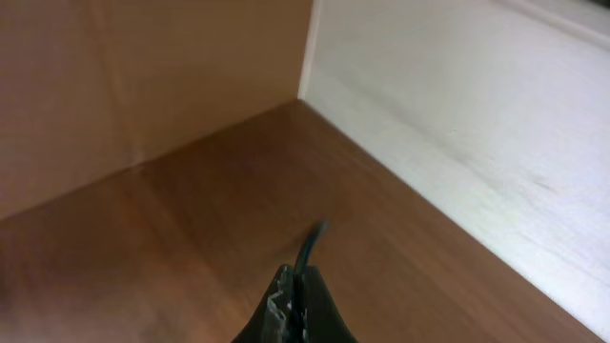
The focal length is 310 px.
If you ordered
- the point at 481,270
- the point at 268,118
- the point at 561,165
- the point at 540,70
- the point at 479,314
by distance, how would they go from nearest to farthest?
the point at 540,70, the point at 561,165, the point at 479,314, the point at 481,270, the point at 268,118

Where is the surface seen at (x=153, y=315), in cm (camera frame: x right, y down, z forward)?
(-20.6, 19.5, 41.7)

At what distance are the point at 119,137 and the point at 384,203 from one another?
0.500m

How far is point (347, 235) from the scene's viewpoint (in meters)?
0.558

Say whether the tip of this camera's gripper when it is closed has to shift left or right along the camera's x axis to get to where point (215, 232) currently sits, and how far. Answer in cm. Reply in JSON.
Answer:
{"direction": "left", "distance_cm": 14.8}

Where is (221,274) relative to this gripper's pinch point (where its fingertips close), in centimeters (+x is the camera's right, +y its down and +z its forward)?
(-12.7, 12.3, 37.5)

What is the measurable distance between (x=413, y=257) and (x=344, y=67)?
1.344 ft

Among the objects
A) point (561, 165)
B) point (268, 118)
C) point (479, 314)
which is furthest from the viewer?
point (268, 118)

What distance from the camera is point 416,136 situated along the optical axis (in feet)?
2.003

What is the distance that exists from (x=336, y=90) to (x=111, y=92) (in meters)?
0.446

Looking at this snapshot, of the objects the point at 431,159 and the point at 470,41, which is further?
the point at 431,159

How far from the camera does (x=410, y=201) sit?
641 mm

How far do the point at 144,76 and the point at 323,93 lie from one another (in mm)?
396

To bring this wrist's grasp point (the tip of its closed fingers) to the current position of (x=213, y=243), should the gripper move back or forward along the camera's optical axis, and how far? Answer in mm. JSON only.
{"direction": "forward", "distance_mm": 407}

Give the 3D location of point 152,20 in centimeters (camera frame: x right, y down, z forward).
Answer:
(-22.0, -21.8, 44.2)

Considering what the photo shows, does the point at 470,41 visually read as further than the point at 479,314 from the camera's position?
No

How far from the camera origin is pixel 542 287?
1.816 ft

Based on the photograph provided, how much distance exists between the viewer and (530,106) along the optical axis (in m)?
0.450

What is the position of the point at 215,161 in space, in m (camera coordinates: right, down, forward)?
(-0.179, -0.021, 0.617)

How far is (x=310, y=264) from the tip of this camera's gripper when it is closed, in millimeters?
430

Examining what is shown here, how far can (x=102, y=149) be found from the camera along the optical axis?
0.510m

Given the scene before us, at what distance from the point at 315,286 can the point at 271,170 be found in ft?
1.823

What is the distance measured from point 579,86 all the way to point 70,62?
0.667 meters

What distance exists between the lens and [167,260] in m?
0.470

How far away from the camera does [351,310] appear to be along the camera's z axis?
0.471m

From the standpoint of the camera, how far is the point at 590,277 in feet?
1.609

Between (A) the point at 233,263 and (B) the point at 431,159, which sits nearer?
(A) the point at 233,263
